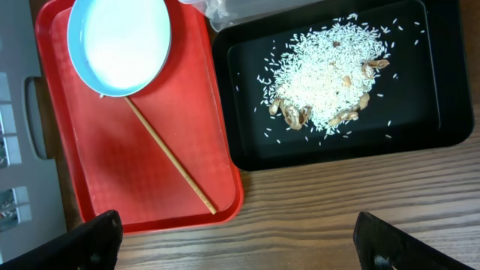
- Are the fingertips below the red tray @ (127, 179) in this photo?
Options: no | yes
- yes
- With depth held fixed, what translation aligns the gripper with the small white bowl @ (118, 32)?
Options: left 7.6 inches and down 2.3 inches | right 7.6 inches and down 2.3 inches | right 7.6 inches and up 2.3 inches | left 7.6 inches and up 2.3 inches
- left 7.6 inches and up 2.3 inches
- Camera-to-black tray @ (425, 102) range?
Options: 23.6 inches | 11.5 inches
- 11.5 inches
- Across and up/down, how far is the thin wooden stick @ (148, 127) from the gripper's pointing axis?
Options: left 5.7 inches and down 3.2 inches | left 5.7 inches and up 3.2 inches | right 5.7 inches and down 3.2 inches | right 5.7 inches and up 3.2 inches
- left 5.7 inches and down 3.2 inches
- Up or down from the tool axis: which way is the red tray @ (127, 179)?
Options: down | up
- down
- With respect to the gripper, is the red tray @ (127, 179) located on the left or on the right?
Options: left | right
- left
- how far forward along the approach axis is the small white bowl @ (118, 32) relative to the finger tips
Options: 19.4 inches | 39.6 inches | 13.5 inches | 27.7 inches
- 13.5 inches
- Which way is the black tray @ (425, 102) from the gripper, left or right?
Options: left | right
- right
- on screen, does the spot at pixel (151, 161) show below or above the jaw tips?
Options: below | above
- above
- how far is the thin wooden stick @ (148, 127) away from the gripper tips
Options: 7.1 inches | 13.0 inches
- 13.0 inches
